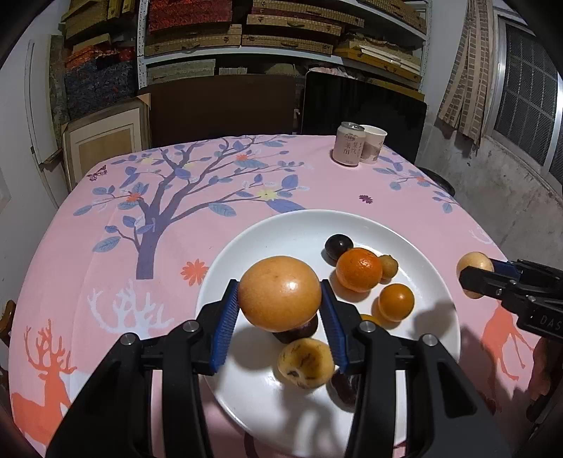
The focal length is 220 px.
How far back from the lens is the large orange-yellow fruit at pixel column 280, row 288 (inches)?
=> 4.0 inches
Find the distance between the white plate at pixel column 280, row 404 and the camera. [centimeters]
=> 12.7 centimeters
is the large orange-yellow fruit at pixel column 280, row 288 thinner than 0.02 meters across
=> no
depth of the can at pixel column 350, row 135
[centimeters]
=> 40.4 centimeters
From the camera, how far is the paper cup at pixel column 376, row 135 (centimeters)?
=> 42.1 centimeters
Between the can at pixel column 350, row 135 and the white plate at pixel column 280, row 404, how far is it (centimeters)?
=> 45.9 centimeters
